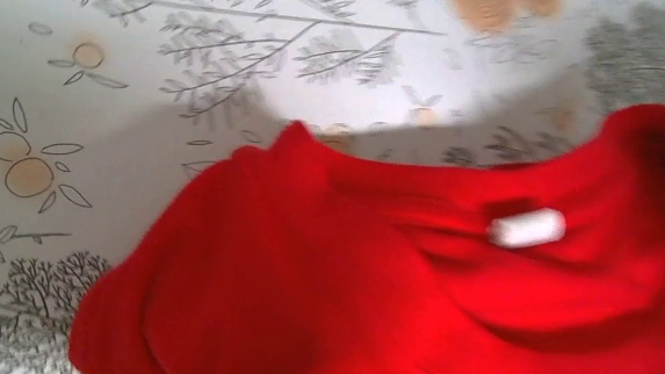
In image coordinates, must the red cloth @ (309, 308) move up or down to reach the white neck tag? Answer: up
Moving the red cloth @ (309, 308) toward the white neck tag: is that a move to the left or to the right in this view? Answer: right
Estimate the width of the white neck tag: is it below 3 centimeters? (Y/N) Answer: Y
